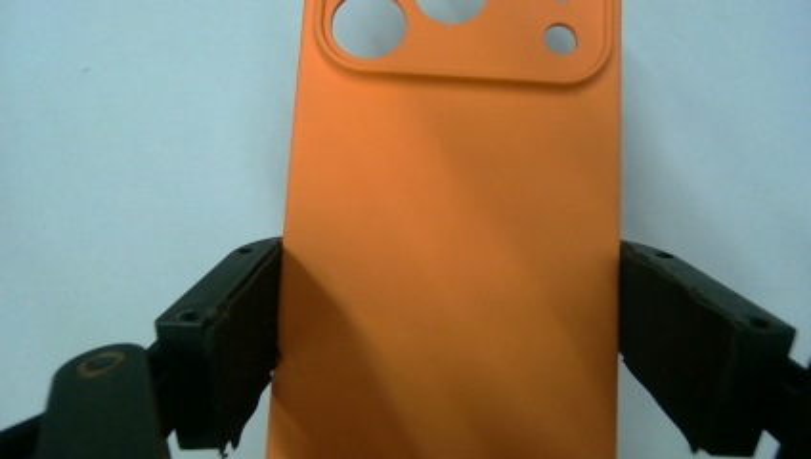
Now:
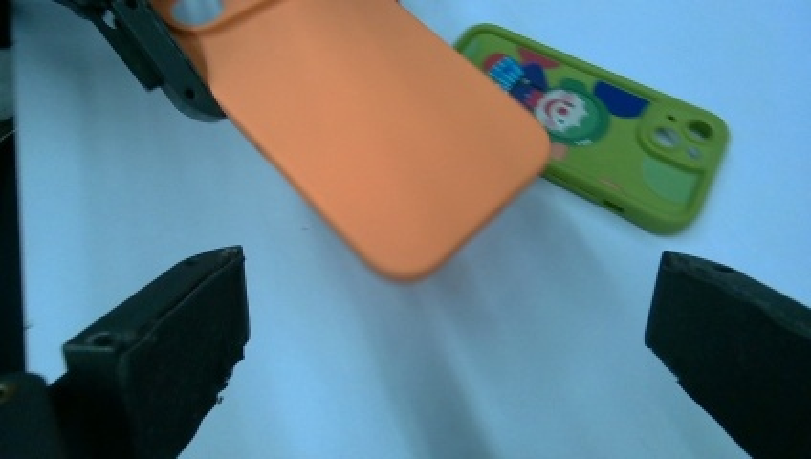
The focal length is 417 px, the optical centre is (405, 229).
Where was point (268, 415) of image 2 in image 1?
[87, 309]
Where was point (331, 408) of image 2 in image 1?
[161, 287]
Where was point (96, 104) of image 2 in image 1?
out of view
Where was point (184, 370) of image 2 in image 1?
on the gripper
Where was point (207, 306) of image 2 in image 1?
on the gripper
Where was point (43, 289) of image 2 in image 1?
out of view
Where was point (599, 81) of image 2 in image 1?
out of view
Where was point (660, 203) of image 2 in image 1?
out of view
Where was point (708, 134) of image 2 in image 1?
out of view
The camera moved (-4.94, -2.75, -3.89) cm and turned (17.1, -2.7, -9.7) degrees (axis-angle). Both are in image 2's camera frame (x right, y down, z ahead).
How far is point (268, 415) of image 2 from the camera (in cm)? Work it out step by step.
Same point in image 1: (87, 309)
Lens distortion: small
Corrected for the turn = (87, 309) rotated by (-17.1, 2.7, 9.7) degrees = (71, 385)
Parallax in x = 71 - 268 = -197 px
Pixels from centre = 71 - 405 = -334 px
Depth = (focal length × move right - pixels from centre × move ahead) / parallax = (417 × (-4.94) - (-334) × (-3.89)) / (-197) = (-2059.98 - 1299.26) / (-197) = -3359.24 / (-197) = 17.1 cm
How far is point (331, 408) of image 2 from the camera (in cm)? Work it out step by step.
Same point in image 1: (161, 287)
Lens distortion: small
Corrected for the turn = (161, 287) rotated by (-17.1, 2.7, 9.7) degrees = (153, 375)
Parallax in x = 153 - 331 = -178 px
Pixels from centre = 153 - 405 = -252 px
Depth = (focal length × move right - pixels from centre × move ahead) / parallax = (417 × (-4.94) - (-252) × (-3.89)) / (-178) = (-2059.98 - 980.28) / (-178) = -3040.26 / (-178) = 17.1 cm
